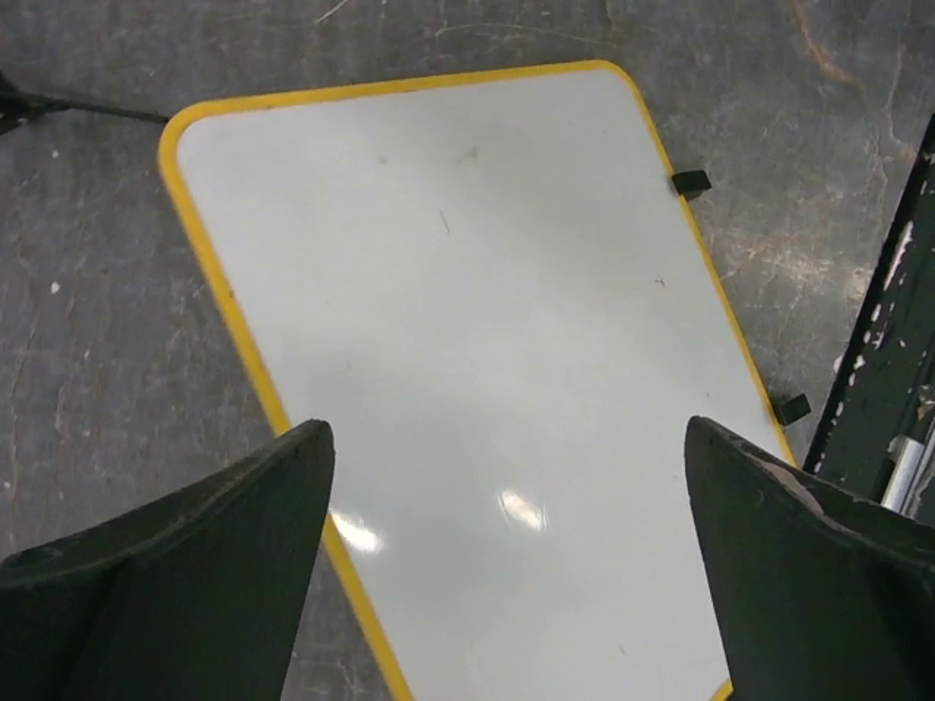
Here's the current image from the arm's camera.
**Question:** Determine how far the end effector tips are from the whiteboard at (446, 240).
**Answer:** 16.2 cm.

